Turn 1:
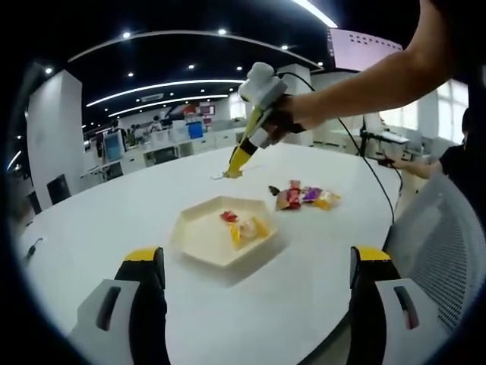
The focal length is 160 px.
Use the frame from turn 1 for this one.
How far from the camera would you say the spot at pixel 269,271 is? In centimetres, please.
22.5
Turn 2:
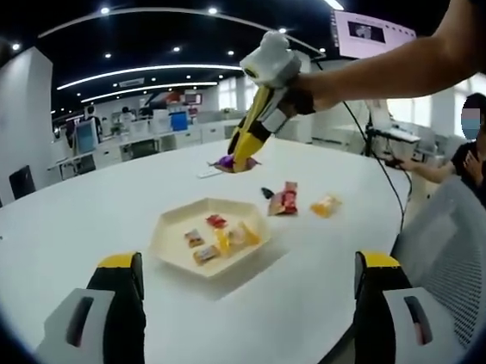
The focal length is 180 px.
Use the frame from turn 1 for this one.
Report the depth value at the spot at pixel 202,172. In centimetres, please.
71.7
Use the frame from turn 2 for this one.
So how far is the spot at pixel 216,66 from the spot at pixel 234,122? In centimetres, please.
304.1
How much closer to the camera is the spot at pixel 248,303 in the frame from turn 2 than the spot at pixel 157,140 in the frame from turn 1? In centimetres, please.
184.8
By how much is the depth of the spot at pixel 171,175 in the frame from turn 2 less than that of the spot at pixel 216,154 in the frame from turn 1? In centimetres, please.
40.8
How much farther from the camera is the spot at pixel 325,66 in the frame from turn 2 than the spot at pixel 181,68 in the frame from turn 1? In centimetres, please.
75.7
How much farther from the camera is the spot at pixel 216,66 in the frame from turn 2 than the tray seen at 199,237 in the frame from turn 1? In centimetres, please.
460.6
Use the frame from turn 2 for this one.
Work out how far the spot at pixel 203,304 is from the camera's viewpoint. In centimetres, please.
19.6
